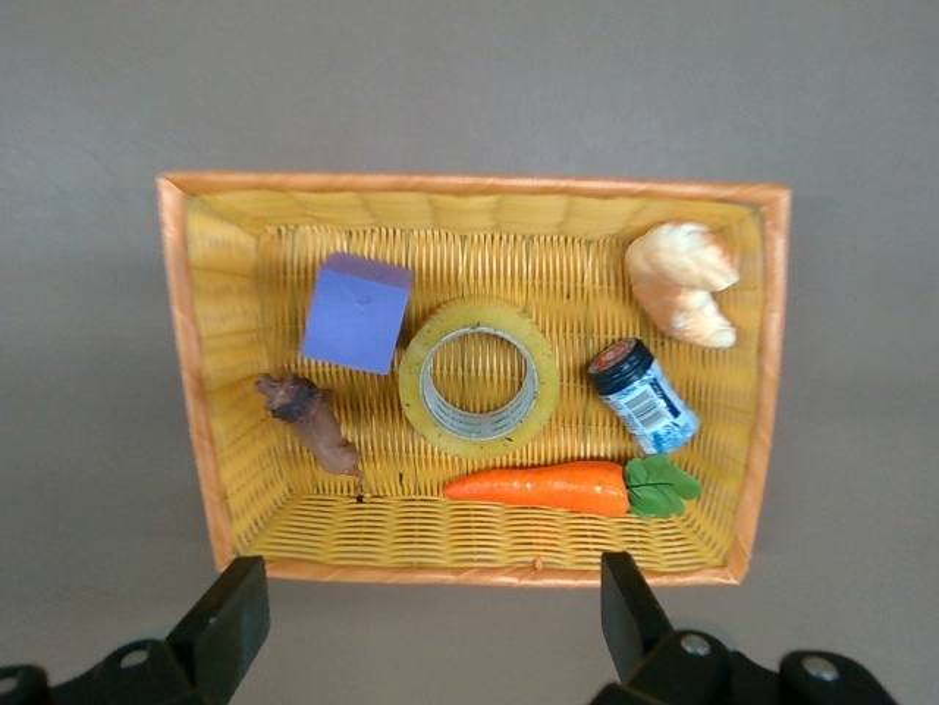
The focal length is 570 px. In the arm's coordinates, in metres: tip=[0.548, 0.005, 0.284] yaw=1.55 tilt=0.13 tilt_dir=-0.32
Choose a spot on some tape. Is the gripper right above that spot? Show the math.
Tape: at (467, 434)
Going straight down, the gripper lands at: (468, 347)
Gap right in the picture ~ 0.000 m
Gap up in the picture ~ -0.055 m
Picture right, in the arm's axes = (cos(yaw), sin(yaw)) = (cos(1.55), sin(1.55)) = (0.021, 1.000)
Picture up, in the arm's axes = (-sin(yaw), cos(yaw)) = (-1.000, 0.021)
Move = gap right * picture right + gap up * picture up = 0.000 * (0.021, 1.000) + (-0.055) * (-1.000, 0.021) = (0.055, -0.001) m
New position = tip + move = (0.548, 0.005) + (0.055, -0.001) = (0.603, 0.004) m
Distance to move = sqrt(0.055**2 + (-0.001)**2) = 0.055 m
Lined up (within 0.02 m)? 0.055 >= 0.02, so no
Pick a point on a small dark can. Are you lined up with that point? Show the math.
Small dark can: at (627, 375)
Going straight down, the gripper lands at: (468, 347)
Gap right in the picture ~ 0.111 m
Gap up in the picture ~ -0.011 m
Picture right, in the arm's axes = (cos(yaw), sin(yaw)) = (cos(1.55), sin(1.55)) = (0.021, 1.000)
Picture up, in the arm's axes = (-sin(yaw), cos(yaw)) = (-1.000, 0.021)
Move = gap right * picture right + gap up * picture up = 0.111 * (0.021, 1.000) + (-0.011) * (-1.000, 0.021) = (0.013, 0.111) m
New position = tip + move = (0.548, 0.005) + (0.013, 0.111) = (0.561, 0.116) m
Distance to move = sqrt(0.013**2 + 0.111**2) = 0.112 m
Lined up (within 0.02 m)? 0.112 >= 0.02, so no
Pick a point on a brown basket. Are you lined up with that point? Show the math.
Brown basket: at (536, 243)
Going straight down, the gripper lands at: (468, 347)
Gap right in the picture ~ 0.050 m
Gap up in the picture ~ 0.078 m
Picture right, in the arm's axes = (cos(yaw), sin(yaw)) = (cos(1.55), sin(1.55)) = (0.021, 1.000)
Picture up, in the arm's axes = (-sin(yaw), cos(yaw)) = (-1.000, 0.021)
Move = gap right * picture right + gap up * picture up = 0.050 * (0.021, 1.000) + 0.078 * (-1.000, 0.021) = (-0.077, 0.052) m
New position = tip + move = (0.548, 0.005) + (-0.077, 0.052) = (0.471, 0.057) m
Distance to move = sqrt((-0.077)**2 + 0.052**2) = 0.093 m
Lined up (within 0.02 m)? 0.093 >= 0.02, so no
